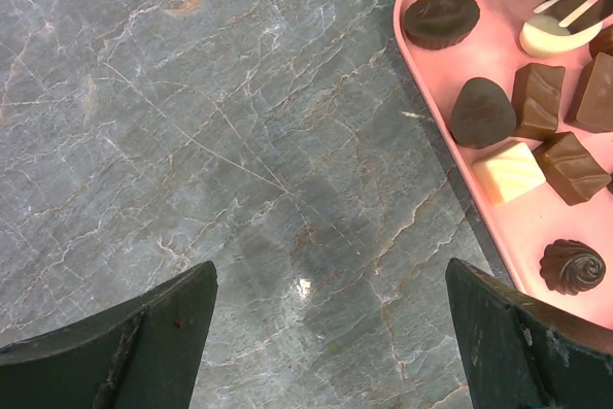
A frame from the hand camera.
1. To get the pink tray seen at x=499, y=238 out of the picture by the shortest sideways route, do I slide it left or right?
right
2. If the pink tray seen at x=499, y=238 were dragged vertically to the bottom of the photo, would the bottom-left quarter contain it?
no
